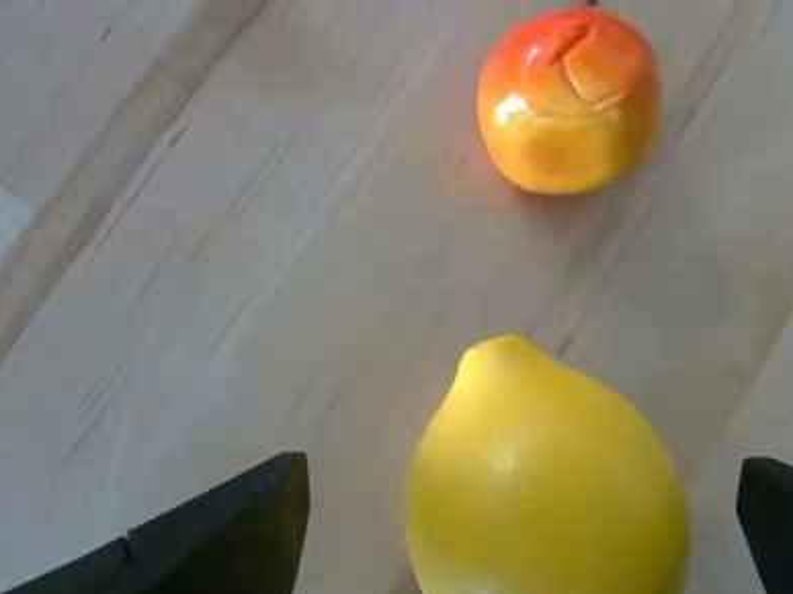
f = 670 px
The separation between the fingertips and the yellow lemon measures 1.9 centimeters.
In tool coordinates, the vertical delta from the gripper's pointing axis to the orange-red fruit is 6.1 centimeters up.
Seen from the wrist camera, the orange-red fruit is offset from the fingertips by 0.8 centimeters to the right.
Along the gripper's pointing direction, the orange-red fruit lies ahead of the fingertips by 2.0 centimeters.
